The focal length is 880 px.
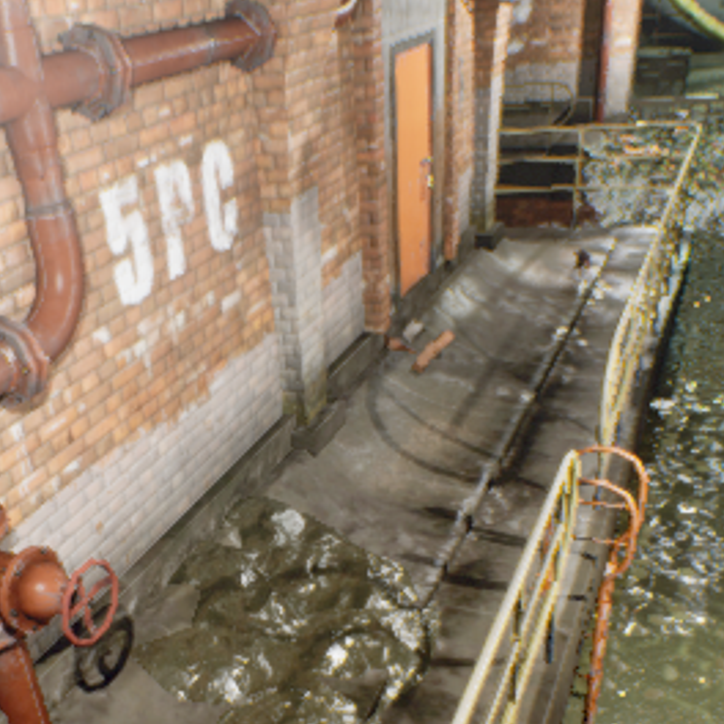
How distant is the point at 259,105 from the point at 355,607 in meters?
3.17

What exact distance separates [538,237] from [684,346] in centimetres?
246

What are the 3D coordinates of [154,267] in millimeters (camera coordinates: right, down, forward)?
(-1174, -499, 4944)

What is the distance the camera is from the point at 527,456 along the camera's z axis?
24.1ft

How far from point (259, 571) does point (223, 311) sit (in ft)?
5.53

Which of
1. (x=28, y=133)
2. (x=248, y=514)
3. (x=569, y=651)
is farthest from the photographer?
(x=248, y=514)

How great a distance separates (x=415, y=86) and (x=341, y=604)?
527 centimetres

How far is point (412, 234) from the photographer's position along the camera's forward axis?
9099 mm

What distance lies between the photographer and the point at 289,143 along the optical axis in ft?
19.4

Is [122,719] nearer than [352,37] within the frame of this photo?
Yes

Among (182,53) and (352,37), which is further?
(352,37)

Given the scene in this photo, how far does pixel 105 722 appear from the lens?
13.4 ft

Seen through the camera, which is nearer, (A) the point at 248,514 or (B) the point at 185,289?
(B) the point at 185,289

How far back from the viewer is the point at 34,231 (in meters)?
3.88

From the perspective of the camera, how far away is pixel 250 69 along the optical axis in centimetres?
560

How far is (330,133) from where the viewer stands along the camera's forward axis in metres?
7.14

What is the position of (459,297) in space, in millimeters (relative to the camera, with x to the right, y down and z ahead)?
(954, -590, 9933)

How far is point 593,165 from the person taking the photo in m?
17.8

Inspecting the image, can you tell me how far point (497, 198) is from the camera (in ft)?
60.8

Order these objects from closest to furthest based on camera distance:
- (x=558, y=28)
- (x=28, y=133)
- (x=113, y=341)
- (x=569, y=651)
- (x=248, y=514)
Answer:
(x=28, y=133) → (x=113, y=341) → (x=569, y=651) → (x=248, y=514) → (x=558, y=28)

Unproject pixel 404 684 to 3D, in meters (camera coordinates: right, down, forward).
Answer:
(0.24, 1.83, 4.82)

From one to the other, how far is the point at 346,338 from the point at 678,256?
5.58 metres

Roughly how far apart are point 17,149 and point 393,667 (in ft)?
10.8
